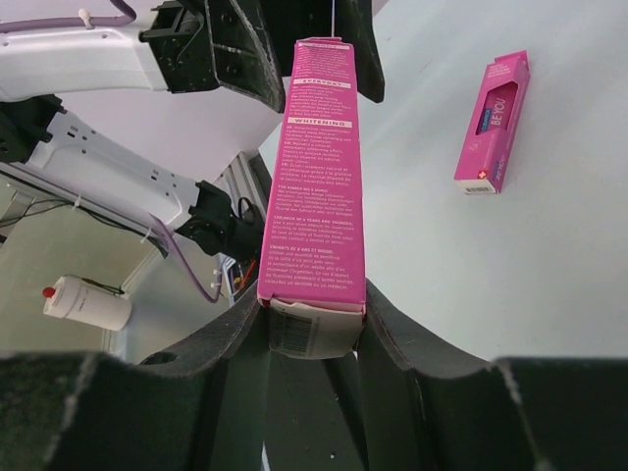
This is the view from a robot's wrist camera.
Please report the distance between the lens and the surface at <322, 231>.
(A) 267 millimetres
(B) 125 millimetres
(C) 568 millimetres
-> B
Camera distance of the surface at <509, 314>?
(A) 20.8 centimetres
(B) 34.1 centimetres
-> B
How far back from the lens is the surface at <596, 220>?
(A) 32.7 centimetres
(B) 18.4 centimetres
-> A
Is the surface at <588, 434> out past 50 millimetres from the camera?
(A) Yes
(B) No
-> B
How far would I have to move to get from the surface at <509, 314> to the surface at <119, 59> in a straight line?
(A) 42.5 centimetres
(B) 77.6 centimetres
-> A
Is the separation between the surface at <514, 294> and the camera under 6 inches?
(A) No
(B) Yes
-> A
